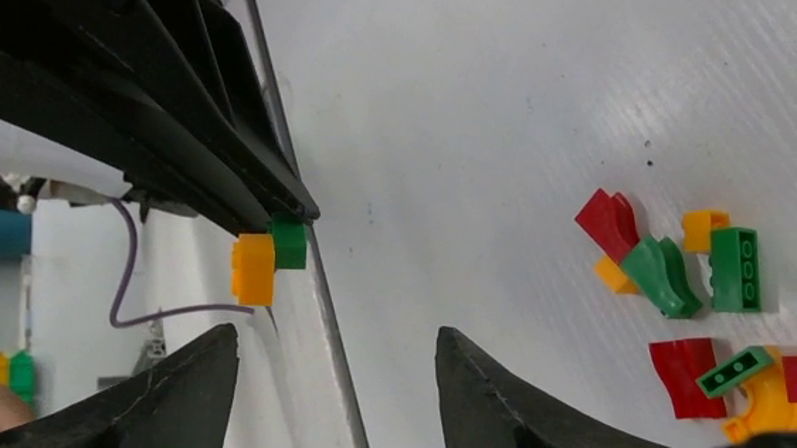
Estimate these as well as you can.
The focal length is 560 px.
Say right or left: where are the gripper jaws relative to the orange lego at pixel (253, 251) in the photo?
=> right
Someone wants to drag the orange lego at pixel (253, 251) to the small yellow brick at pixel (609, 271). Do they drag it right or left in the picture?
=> right
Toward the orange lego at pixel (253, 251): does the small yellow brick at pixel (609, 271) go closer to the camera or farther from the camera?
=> closer
